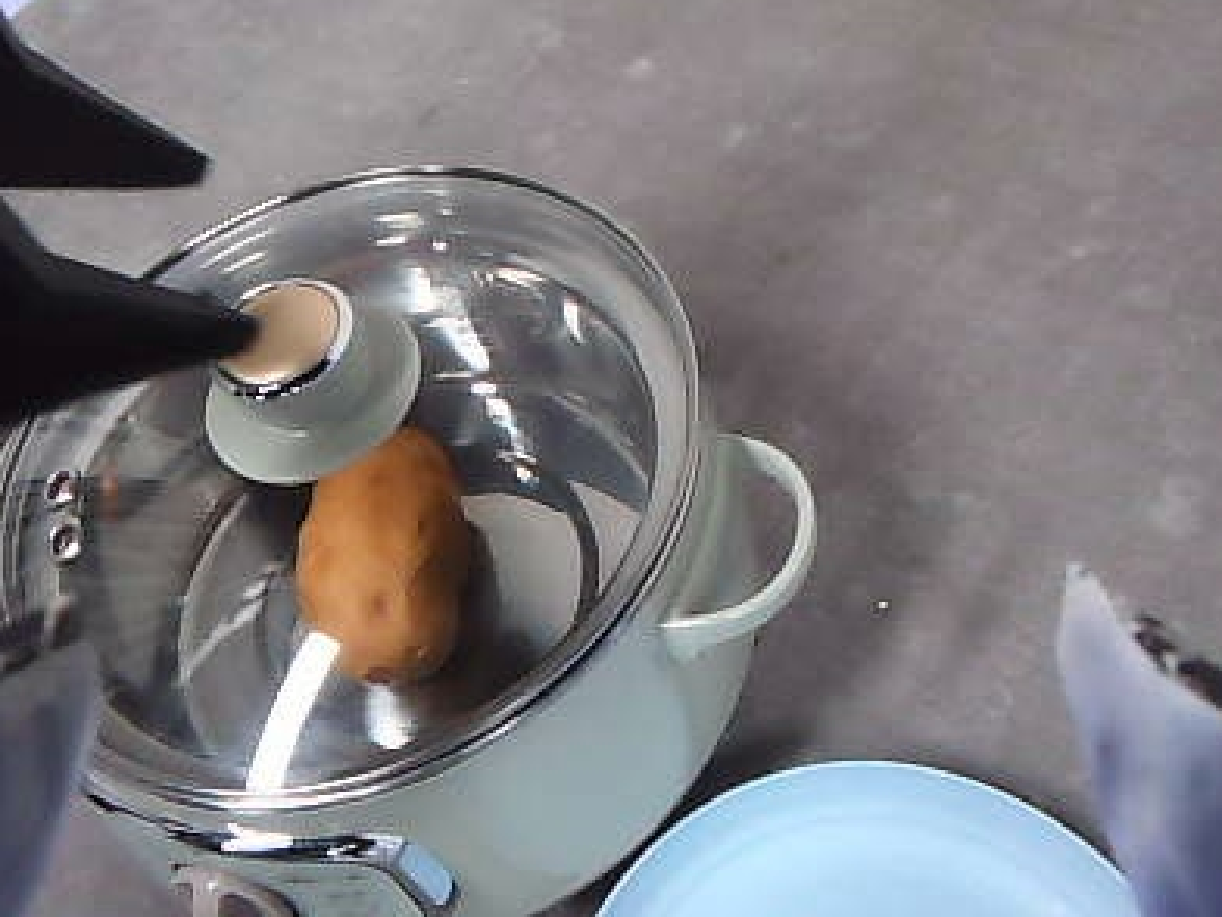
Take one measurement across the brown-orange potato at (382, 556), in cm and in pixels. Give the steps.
True size ~ 6.0 cm
Edge pixels: (297, 556), (472, 556)
Size in the image = 472 - 297 = 175 px
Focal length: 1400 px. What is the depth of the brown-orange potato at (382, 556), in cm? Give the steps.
Distance = focal length * true size / size in the image = 1400 * 6.0 / 175 = 48.0 cm
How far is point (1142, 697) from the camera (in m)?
0.117
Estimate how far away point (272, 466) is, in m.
0.430
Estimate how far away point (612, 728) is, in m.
0.422
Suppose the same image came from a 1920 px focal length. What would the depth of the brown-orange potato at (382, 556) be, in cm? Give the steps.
Distance = focal length * true size / size in the image = 1920 * 6.0 / 175 = 65.8 cm
